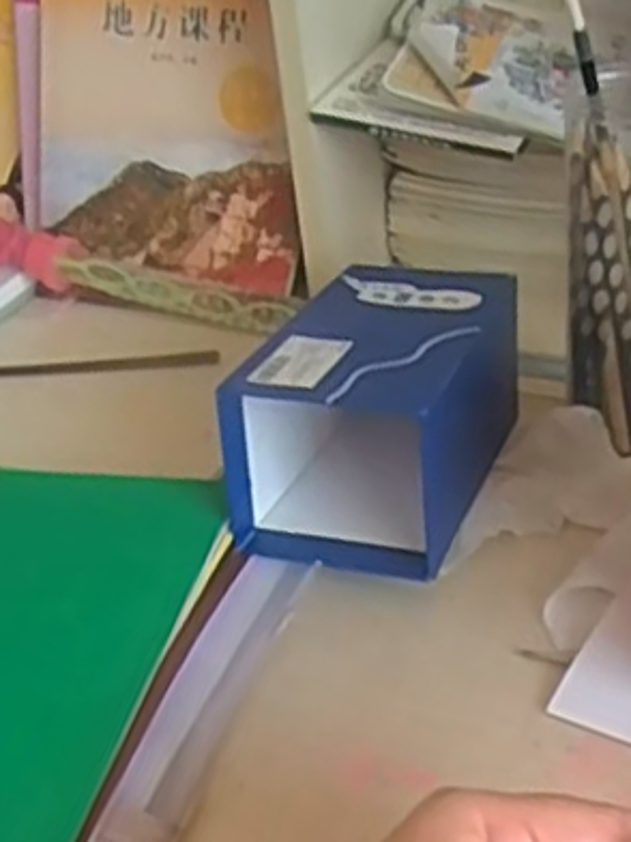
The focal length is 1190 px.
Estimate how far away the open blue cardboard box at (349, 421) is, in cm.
55.2
